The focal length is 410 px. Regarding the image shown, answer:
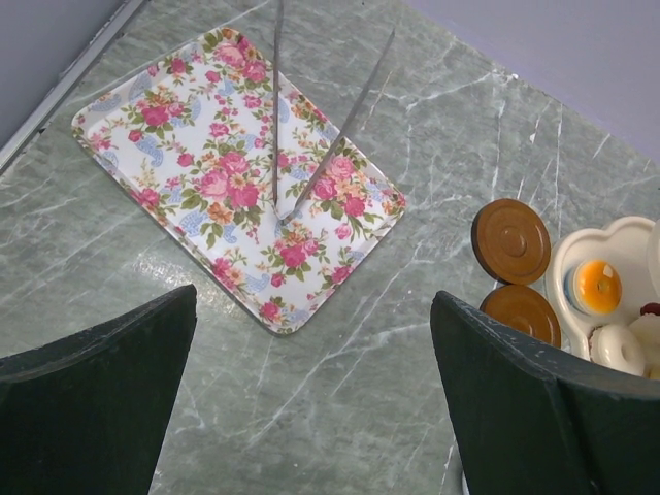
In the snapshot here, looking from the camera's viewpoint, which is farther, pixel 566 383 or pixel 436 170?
pixel 436 170

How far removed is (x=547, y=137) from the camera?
573 mm

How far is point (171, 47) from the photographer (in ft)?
1.455

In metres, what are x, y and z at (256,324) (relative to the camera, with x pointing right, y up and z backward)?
(-0.070, -0.072, -0.393)

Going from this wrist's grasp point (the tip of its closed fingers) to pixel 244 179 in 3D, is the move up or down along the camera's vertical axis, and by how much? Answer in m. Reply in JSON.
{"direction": "up", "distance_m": 0.091}

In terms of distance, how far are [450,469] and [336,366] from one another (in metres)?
0.159

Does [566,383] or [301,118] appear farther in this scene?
[301,118]

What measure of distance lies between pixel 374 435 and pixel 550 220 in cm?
36.2

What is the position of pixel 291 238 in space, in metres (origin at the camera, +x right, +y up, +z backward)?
(-0.039, 0.012, -0.422)

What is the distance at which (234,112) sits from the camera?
0.439 metres

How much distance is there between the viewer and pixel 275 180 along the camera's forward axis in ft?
1.380

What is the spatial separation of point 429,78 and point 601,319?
14.99 inches

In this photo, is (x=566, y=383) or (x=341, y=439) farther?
(x=341, y=439)

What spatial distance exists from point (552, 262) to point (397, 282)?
0.699 feet

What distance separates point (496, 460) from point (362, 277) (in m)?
0.348

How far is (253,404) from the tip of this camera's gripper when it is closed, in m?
0.266

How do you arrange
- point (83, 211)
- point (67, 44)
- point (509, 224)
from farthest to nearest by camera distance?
point (509, 224), point (67, 44), point (83, 211)

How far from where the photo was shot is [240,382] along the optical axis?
37.6cm

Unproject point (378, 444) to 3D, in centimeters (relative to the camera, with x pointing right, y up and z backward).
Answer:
(5.0, -19.3, -39.7)

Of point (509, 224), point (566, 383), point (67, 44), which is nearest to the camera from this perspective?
point (566, 383)

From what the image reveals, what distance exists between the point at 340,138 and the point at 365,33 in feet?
0.594

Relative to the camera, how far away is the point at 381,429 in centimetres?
40.1

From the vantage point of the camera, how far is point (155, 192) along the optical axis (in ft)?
1.295

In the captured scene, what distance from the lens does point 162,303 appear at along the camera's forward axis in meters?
0.125

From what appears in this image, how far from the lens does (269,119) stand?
44.9 cm

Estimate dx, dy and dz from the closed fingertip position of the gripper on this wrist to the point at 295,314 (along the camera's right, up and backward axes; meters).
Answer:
(-0.027, -0.046, -0.254)

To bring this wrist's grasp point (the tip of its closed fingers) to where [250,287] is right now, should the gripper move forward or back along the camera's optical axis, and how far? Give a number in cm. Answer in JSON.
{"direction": "forward", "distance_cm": 24.8}
